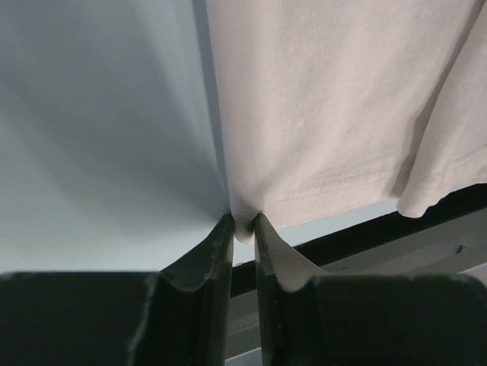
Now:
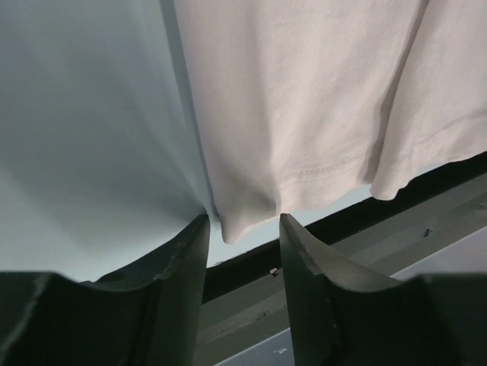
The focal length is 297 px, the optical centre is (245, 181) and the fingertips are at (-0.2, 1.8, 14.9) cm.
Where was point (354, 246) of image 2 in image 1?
[379, 257]
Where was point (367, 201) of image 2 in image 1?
[396, 214]
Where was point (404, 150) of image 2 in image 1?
[437, 168]
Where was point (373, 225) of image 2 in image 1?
[401, 237]
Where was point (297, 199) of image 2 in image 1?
[318, 208]
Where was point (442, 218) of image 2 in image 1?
[479, 235]
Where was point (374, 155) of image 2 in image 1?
[404, 170]
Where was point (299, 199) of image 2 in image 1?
[320, 208]
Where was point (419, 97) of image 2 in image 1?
[459, 114]
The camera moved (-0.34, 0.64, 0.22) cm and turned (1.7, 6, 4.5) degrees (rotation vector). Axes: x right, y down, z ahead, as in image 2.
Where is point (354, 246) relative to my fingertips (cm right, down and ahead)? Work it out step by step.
Same point in image 1: (379, 257)
Lens distortion: small
With the camera's turn undone = (379, 257) rotated by (-1.7, -6, -4.5) degrees = (350, 254)
Parallax in y = 254 − 246 = 8 px, too small to triangulate
Depth ≈ 23.8 cm
Right of the camera = (x − centre x) × depth / focal length = (354 − 245) × 23.8 / 297 = 8.7 cm
Down from the camera = (y − centre y) × depth / focal length = (246 − 181) × 23.8 / 297 = 5.2 cm
Offset = (right, down, depth) − fingertips = (8.7, 5.2, 23.8) − (-0.2, 1.8, 14.9) = (8.9, 3.4, 8.9) cm
Is that point where the fingertips would close? no
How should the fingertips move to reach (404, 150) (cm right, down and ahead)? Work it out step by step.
Same point in image 1: (437, 168)
Lens distortion: small
With the camera's turn undone = (437, 168) rotated by (-1.7, -6, -4.5) degrees = (394, 164)
Parallax in y = 164 − 150 = 14 px
Pixels from centre = 164 − 181 = -17 px
Depth = (focal length × move down − pixels from centre × move ahead) / parallax = (297 × 0.64 − (-17) × 0.22) / 14 = (190.08 − (-3.74)) / 14 = 193.82 / 14 = 13.8 cm
Right of the camera = (x − centre x) × depth / focal length = (404 − 245) × 13.8 / 297 = 7.4 cm
Down from the camera = (y − centre y) × depth / focal length = (150 − 181) × 13.8 / 297 = -1.4 cm
Offset = (right, down, depth) − fingertips = (7.4, -1.4, 13.8) − (-0.2, 1.8, 14.9) = (7.6, -3.2, -1.1) cm
Is that point where the fingertips would close? no
